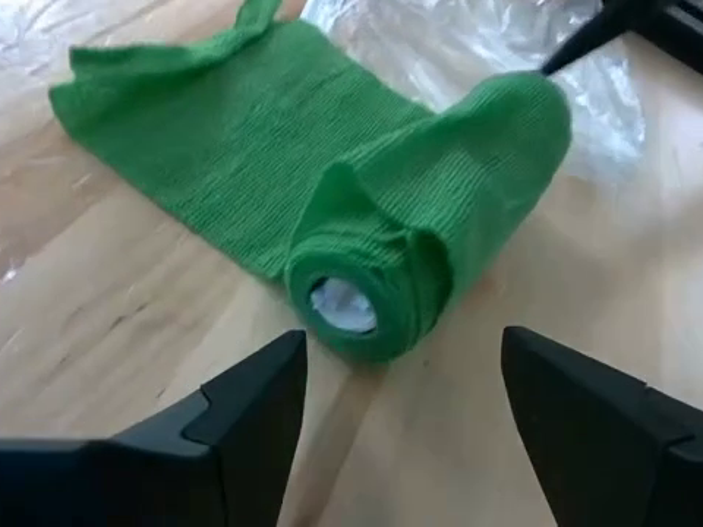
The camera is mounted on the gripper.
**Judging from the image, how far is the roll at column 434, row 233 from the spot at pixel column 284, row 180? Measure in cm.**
6.5 centimeters

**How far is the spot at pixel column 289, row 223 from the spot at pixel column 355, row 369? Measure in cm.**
4.8 centimeters

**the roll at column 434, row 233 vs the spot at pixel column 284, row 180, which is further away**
the spot at pixel column 284, row 180

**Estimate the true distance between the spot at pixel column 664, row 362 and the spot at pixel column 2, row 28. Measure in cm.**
24.4 centimeters

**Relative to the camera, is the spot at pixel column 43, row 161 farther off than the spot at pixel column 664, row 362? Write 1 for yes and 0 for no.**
0

